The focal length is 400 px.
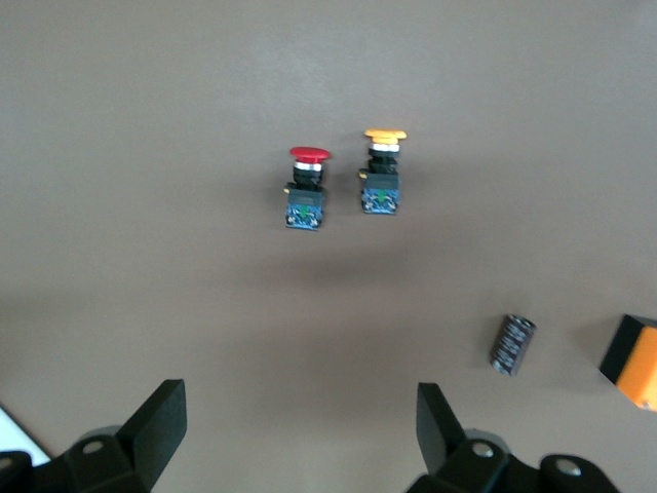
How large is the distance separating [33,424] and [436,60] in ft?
2.119

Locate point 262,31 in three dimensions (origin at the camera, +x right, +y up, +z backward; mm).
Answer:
(-64, 202, -368)

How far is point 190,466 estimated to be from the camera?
52.4 centimetres

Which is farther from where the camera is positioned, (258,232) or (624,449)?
(624,449)

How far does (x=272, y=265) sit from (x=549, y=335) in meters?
0.328

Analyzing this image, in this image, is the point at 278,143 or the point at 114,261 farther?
the point at 114,261

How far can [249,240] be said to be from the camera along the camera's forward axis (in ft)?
1.407

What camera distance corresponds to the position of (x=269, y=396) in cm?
48.8

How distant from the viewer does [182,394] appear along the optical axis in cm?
15.4

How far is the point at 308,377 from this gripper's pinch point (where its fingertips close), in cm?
33.0

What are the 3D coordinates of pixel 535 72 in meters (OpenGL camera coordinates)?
(0.194, 0.167, -0.374)

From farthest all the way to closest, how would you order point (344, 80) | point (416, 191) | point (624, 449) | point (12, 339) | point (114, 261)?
point (624, 449)
point (12, 339)
point (114, 261)
point (416, 191)
point (344, 80)

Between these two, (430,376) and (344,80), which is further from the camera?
(430,376)

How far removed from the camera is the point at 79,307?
17.99 inches

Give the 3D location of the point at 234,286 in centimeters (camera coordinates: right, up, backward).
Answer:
(-10.8, -4.2, -44.5)

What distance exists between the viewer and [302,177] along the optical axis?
38.3 centimetres

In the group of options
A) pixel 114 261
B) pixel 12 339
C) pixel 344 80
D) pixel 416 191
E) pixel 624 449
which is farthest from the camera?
pixel 624 449

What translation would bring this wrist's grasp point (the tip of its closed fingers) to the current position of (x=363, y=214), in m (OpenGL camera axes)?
(0.045, 0.095, -0.254)

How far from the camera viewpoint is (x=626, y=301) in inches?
17.42

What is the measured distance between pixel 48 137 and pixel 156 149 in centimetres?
11.0

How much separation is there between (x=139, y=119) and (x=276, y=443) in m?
0.415

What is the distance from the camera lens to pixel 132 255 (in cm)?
43.7

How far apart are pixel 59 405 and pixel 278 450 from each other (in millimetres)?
285

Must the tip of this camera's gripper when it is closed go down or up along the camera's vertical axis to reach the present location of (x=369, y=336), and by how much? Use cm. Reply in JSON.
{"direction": "down", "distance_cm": 4.3}

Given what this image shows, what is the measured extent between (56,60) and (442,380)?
1.749ft

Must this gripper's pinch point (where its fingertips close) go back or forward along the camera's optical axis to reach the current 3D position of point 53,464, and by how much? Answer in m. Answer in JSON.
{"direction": "back", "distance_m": 0.057}

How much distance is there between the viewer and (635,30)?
14.26 inches
